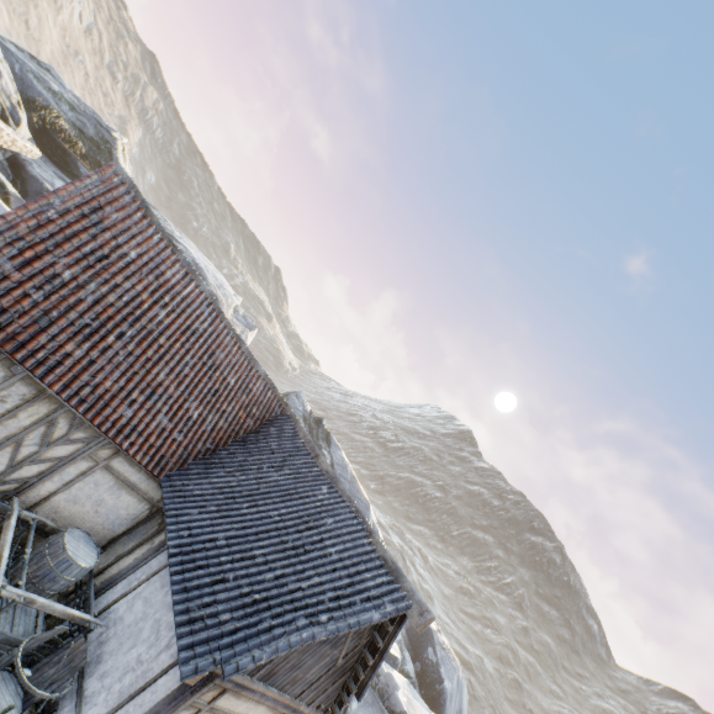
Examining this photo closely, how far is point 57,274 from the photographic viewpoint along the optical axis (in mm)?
7410

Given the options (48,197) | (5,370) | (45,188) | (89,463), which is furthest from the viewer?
(45,188)

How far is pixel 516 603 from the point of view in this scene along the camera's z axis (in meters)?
74.2

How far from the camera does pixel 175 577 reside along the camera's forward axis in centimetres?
657

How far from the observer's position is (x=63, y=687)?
22.4 feet

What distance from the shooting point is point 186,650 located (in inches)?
221

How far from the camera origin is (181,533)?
7.45 meters

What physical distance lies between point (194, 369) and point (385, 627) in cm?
710

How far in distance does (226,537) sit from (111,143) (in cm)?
2671

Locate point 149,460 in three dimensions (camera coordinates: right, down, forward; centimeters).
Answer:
(-440, 223, 852)

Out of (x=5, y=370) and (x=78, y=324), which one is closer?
(x=5, y=370)

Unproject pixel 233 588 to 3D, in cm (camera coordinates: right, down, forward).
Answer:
(-208, 394, 665)

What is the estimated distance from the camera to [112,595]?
7949 mm

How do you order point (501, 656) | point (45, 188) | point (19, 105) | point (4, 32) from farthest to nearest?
point (4, 32) > point (501, 656) > point (19, 105) > point (45, 188)

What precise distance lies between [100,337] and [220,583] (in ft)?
17.0

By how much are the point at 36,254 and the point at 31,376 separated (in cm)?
213

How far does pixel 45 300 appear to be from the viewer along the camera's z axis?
7.15 meters

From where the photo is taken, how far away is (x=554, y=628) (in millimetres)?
75565

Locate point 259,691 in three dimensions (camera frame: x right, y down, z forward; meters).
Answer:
(-1.66, 5.75, 6.68)

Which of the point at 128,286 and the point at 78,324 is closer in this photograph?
the point at 78,324

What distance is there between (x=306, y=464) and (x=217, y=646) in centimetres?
501

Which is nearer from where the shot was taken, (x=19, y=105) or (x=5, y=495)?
(x=5, y=495)

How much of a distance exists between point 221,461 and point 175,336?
322 centimetres
